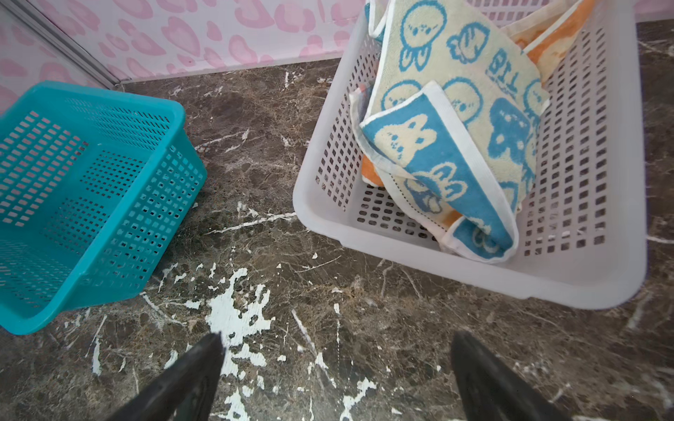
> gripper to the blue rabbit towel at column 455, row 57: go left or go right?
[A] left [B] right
B
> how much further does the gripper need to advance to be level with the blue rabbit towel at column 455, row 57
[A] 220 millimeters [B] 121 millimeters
A
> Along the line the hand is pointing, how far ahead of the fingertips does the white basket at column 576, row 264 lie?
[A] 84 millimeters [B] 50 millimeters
A
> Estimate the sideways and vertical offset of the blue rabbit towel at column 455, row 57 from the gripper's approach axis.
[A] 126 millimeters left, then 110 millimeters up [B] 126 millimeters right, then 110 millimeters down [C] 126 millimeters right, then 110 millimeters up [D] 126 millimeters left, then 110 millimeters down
C
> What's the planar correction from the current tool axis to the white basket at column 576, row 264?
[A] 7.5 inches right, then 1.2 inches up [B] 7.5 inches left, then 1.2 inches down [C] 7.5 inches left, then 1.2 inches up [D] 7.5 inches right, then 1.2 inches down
D
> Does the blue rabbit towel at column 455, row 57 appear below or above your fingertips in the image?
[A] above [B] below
A
